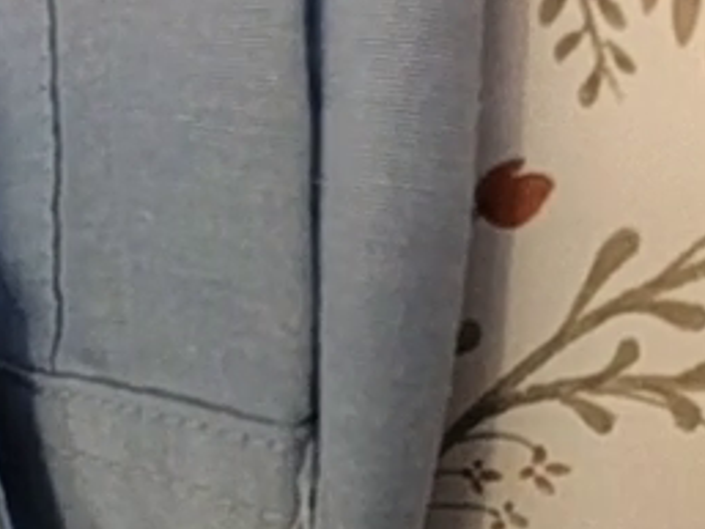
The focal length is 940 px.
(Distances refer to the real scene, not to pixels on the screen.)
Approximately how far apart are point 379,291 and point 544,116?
0.062 ft

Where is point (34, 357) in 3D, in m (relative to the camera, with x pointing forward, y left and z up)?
(0.104, 0.037, -0.011)

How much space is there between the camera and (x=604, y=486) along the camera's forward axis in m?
0.072

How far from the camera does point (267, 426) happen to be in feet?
0.277

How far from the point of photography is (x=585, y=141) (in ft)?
0.230

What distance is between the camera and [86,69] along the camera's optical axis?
0.303 feet

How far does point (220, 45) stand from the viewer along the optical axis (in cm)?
8.1

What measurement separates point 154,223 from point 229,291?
0.011 meters

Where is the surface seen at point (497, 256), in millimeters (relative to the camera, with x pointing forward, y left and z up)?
(75, -12, 1)

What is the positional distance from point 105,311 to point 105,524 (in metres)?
0.025

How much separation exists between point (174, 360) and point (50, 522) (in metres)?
0.033

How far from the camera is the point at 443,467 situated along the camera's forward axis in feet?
0.264

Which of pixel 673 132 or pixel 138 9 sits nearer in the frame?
pixel 673 132

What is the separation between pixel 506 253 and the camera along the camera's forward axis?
0.246ft

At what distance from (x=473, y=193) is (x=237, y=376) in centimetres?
2.9

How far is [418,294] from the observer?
0.242 ft

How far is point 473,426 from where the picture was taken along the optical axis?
0.078m

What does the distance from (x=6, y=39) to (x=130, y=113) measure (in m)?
0.023

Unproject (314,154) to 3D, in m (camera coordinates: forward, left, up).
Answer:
(0.078, 0.003, 0.009)
